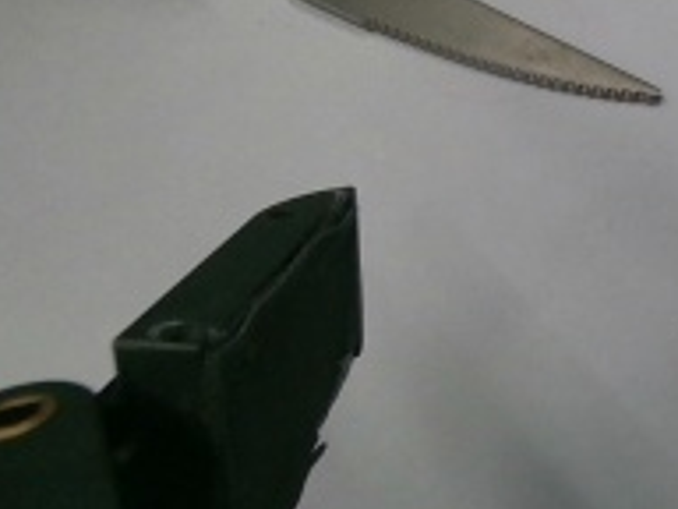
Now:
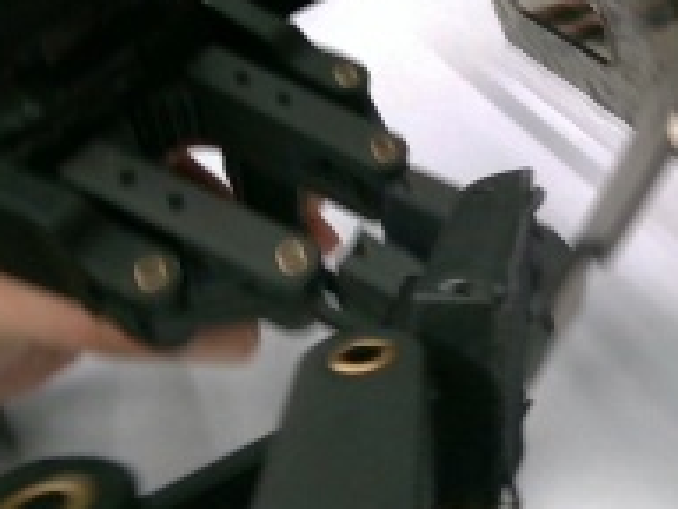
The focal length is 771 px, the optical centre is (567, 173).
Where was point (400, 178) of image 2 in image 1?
moved
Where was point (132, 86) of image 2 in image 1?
out of view
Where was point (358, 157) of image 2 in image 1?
moved
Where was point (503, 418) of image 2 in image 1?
on the gripper
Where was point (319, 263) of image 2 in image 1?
moved
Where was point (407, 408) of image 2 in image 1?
on the gripper
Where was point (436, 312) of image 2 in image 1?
on the gripper
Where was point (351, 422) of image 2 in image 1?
on the gripper
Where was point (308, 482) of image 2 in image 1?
on the gripper
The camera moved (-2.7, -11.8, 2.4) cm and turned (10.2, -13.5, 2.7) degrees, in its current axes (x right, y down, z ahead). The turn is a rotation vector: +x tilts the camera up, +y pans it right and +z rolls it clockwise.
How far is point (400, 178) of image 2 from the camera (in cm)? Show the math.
Same point in image 1: it moved, so can't triangulate
Estimated depth: about 16.0 cm
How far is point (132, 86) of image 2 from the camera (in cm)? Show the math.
Same point in image 1: out of view, so can't triangulate
Estimated depth: about 15.3 cm
